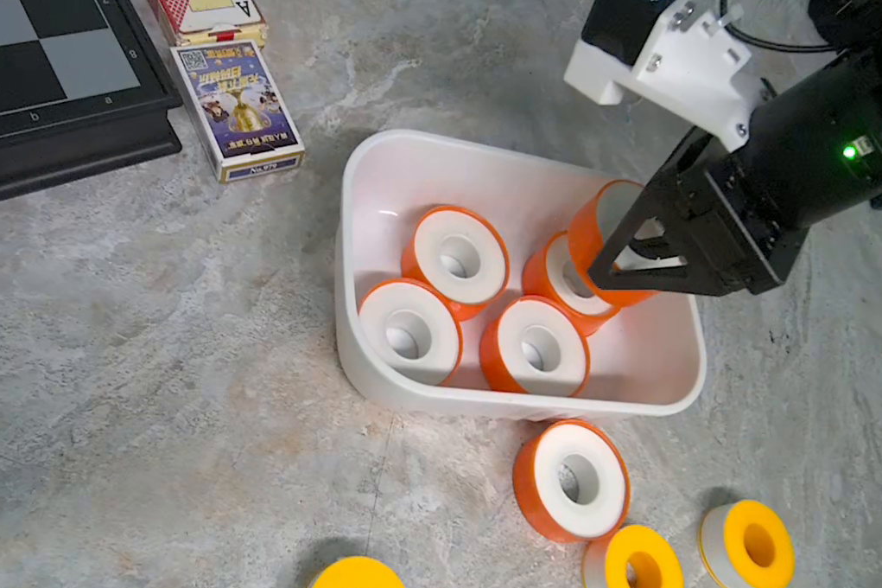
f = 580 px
The width across the orange-sided roll @ <453, 255> works out to 7 centimetres.
Measured from the camera, the orange-sided roll @ <453, 255> is 41 centimetres away.
